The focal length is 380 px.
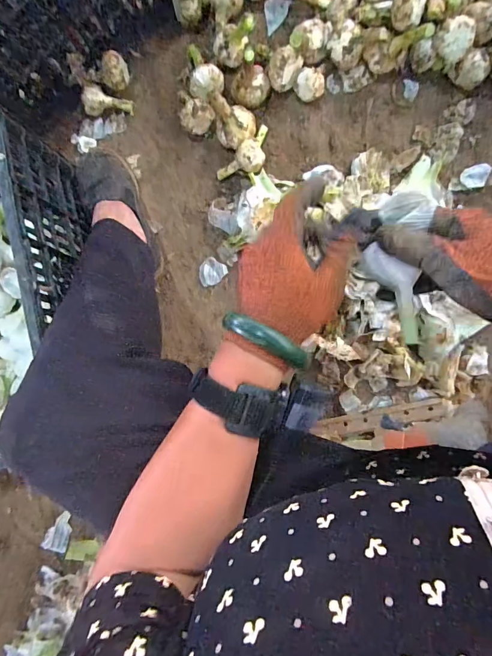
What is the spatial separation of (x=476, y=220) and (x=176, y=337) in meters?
0.50

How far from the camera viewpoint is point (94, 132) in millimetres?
660

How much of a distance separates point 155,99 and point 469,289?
2.010 ft

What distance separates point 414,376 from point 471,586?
0.45 meters

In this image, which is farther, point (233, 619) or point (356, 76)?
point (356, 76)

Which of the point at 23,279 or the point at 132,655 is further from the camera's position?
the point at 23,279

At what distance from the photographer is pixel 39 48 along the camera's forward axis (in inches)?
22.40

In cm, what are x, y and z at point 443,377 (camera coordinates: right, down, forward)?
(28.5, 7.1, 55.4)

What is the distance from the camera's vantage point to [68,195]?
59.0cm

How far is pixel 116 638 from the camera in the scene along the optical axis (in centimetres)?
18.9

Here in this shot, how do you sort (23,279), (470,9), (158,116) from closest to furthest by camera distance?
(23,279), (470,9), (158,116)

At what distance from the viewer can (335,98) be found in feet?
1.93

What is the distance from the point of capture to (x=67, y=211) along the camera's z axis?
1.902ft

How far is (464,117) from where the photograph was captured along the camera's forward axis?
0.56m

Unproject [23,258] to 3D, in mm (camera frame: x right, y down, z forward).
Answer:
(-257, -81, 443)

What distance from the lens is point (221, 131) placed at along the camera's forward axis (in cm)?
58.3

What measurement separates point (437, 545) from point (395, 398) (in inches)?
17.27

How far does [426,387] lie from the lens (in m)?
0.57

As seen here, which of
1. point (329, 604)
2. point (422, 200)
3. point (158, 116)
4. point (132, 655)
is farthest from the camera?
point (158, 116)

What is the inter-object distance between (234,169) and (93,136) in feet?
0.88

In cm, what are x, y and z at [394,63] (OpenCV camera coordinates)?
(21.2, -37.8, 54.9)

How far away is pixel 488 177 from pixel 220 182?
395mm

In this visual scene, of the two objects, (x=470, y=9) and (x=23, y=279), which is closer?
(x=23, y=279)
